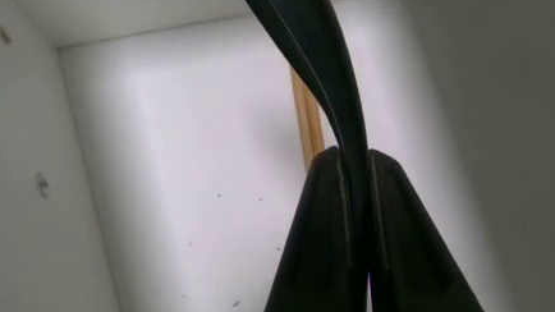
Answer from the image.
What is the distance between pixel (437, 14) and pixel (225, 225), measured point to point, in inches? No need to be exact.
8 inches
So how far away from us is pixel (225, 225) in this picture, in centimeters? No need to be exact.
24 centimeters
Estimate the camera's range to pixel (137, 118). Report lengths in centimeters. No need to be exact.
24 centimeters
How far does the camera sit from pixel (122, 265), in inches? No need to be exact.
9 inches
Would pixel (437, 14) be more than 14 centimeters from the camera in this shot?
yep
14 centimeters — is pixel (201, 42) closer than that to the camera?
nope
